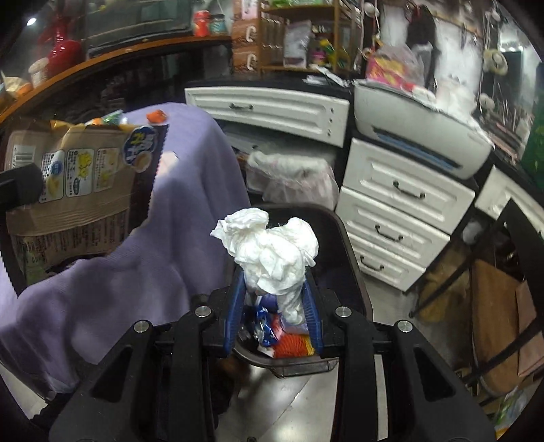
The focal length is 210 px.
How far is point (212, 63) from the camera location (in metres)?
1.122

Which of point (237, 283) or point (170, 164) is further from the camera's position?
point (170, 164)

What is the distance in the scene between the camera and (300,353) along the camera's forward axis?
0.386 meters

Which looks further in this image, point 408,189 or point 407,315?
point 407,315

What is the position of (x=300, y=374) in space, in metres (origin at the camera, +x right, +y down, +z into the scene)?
(0.035, 0.192, 0.207)

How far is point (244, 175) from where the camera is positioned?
91.8 cm

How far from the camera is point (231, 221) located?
0.133 m

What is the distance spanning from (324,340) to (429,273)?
2.919 ft

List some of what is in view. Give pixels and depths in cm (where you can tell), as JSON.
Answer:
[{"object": "crumpled white tissue", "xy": [272, 245], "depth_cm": 10.8}, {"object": "clear plastic bag", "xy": [295, 180]}, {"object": "black trash bin", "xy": [343, 245], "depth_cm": 35.2}]

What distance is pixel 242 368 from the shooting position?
23.68 inches

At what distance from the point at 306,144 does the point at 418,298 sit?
0.853 metres

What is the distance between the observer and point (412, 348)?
1.91 inches

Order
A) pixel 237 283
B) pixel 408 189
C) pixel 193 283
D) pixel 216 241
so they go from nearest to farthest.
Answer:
pixel 237 283 < pixel 193 283 < pixel 216 241 < pixel 408 189

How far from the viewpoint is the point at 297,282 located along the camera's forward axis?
0.319ft

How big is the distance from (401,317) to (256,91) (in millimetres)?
1082

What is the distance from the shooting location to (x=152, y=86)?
121.9 cm

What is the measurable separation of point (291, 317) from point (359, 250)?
2.464 feet

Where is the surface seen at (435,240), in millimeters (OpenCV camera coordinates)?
(551, 68, 544)
